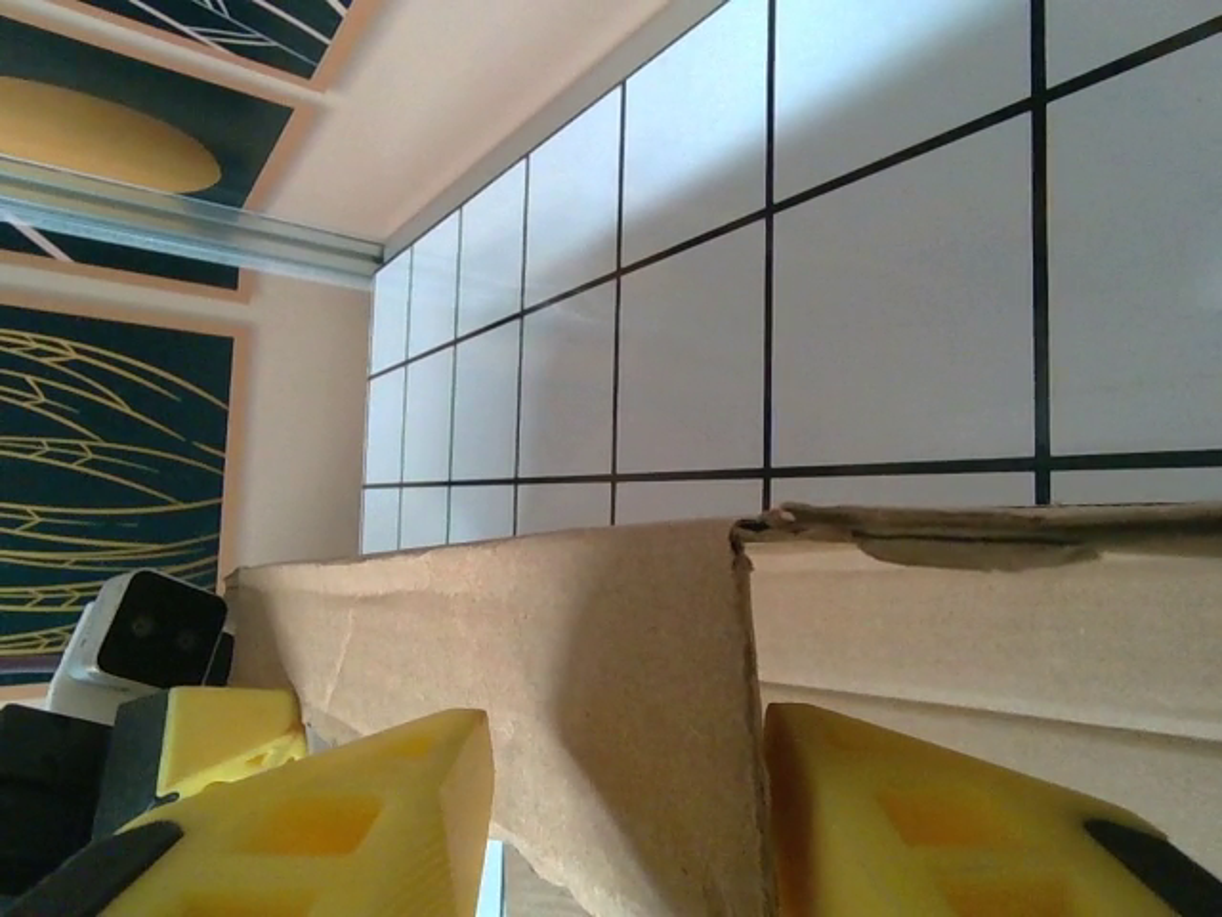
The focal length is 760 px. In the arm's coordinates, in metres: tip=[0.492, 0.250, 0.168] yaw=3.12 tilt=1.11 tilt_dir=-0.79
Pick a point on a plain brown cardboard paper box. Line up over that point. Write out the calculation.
Plain brown cardboard paper box: at (1041, 640)
Where the gripper would land: (627, 744)
Offset right in the picture ≈ -0.022 m (measured in the arm's xy plane; from this camera angle, the point appears right of the landing spot)
Offset up in the picture ≈ 0.009 m
Picture right, in the arm's axes = (cos(yaw), sin(yaw)) = (cos(3.12), sin(3.12)) = (-1.000, 0.022)
Picture up, in the arm's axes = (-sin(yaw), cos(yaw)) = (-0.022, -1.000)
Move = offset right * picture right + offset up * picture up = -0.022 * (-1.000, 0.022) + 0.009 * (-0.022, -1.000) = (0.022, -0.009) m
New position = tip + move = (0.492, 0.250) + (0.022, -0.009) = (0.514, 0.241) m
Length of the move = sqrt(0.022^2 + (-0.009)^2) = 0.024 m
Lined up before the move (within 0.02 m)? 0.024 >= 0.02, so no
